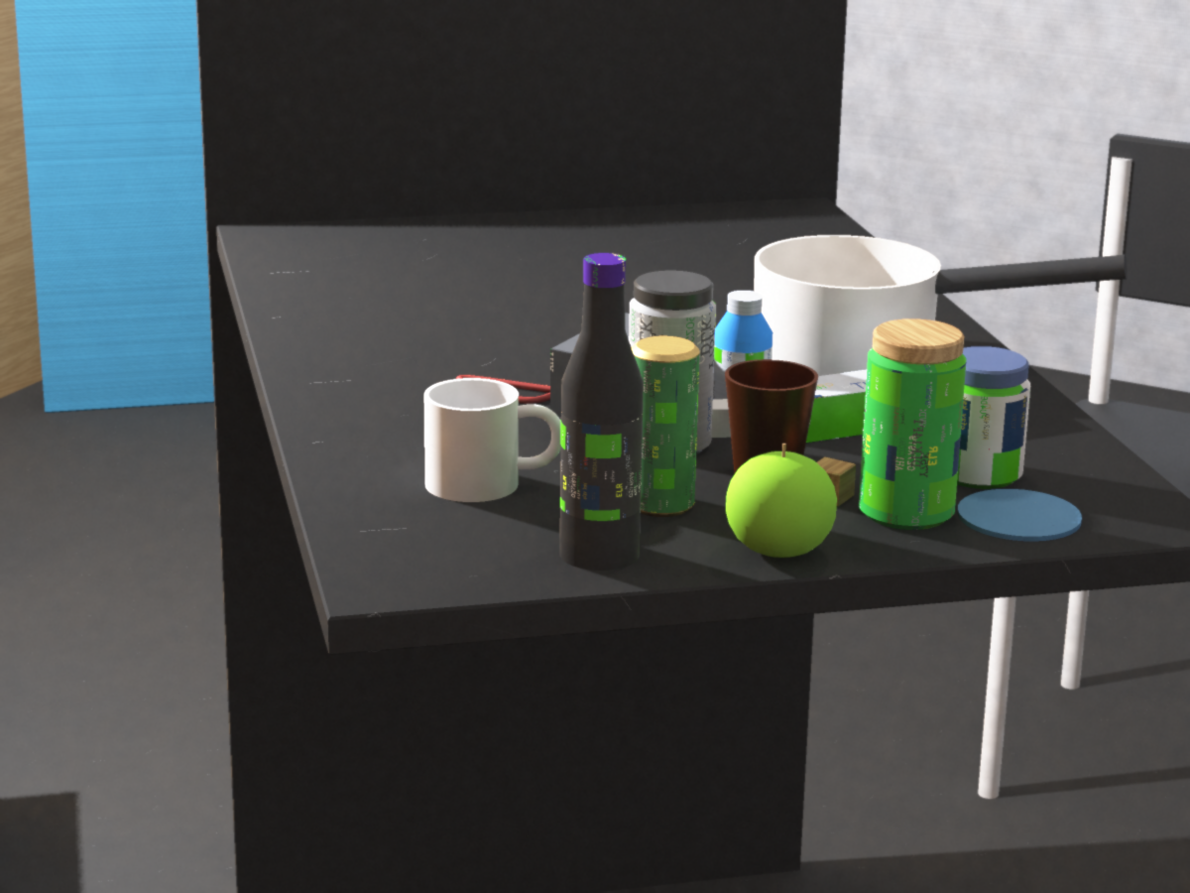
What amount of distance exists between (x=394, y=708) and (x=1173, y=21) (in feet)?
8.207

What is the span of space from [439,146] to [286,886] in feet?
3.107

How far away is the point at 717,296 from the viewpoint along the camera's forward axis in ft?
7.797

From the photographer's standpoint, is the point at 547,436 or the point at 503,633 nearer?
the point at 503,633

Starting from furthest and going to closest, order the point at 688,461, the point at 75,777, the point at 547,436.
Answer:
the point at 75,777
the point at 547,436
the point at 688,461

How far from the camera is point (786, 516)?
1.726m

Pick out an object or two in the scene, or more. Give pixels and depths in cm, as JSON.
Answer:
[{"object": "cup", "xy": [769, 407], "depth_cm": 186.0}, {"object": "coaster", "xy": [1019, 515], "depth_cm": 184.3}]

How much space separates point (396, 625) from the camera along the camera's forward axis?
1.673m

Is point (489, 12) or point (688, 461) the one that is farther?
point (489, 12)

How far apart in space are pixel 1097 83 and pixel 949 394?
121.73 inches

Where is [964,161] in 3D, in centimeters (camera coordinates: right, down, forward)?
(76.8, -59.3, 489.2)

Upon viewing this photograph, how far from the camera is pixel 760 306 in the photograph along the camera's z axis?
6.621 feet

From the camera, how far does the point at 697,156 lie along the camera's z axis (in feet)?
8.810

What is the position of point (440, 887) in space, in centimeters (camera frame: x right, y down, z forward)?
(-19.4, 55.4, 295.6)

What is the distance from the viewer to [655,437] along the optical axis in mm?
1812

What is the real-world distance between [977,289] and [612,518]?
55.9 cm

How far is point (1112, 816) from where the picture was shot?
3211 millimetres

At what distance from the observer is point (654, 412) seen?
1805 mm
